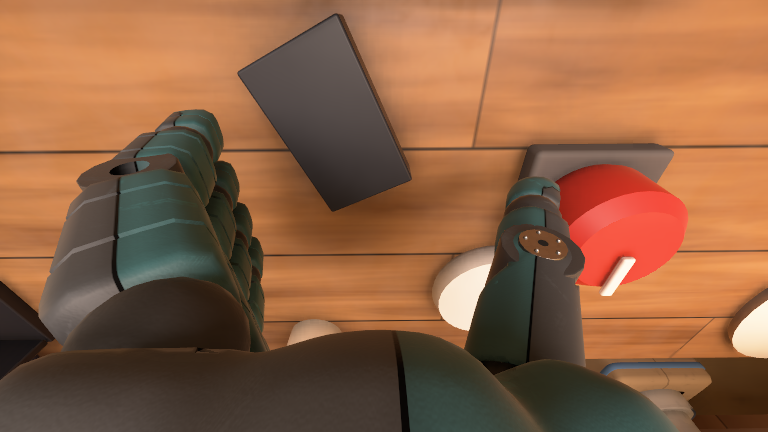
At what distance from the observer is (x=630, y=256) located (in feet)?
0.657

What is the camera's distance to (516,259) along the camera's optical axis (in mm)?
108

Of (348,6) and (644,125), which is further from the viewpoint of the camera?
(644,125)

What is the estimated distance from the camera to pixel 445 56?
0.196 m

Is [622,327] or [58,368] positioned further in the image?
[622,327]

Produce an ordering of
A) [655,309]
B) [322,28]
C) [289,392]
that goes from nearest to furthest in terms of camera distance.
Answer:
[289,392], [322,28], [655,309]

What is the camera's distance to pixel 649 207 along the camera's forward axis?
0.594 ft

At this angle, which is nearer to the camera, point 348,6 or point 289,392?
point 289,392

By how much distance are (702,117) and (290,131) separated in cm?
32.3

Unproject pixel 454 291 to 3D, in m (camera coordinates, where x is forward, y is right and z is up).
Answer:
(0.303, 0.077, -0.082)

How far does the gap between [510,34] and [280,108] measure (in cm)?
16.5

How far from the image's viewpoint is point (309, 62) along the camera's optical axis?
0.174m

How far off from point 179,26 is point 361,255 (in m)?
0.236

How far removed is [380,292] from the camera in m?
0.340

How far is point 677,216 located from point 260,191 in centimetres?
31.9

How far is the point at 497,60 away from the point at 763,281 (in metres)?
0.442

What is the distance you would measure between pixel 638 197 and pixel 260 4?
0.277 meters

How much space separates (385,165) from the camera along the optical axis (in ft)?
0.703

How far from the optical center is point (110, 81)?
0.669ft

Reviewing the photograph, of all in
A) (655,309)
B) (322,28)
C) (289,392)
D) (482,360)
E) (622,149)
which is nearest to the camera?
(289,392)

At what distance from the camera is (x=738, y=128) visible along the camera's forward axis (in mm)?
227

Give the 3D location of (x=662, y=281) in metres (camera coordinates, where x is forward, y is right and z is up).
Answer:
(0.332, 0.333, -0.078)

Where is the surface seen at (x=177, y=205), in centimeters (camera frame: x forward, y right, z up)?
(6.6, -4.9, 0.2)
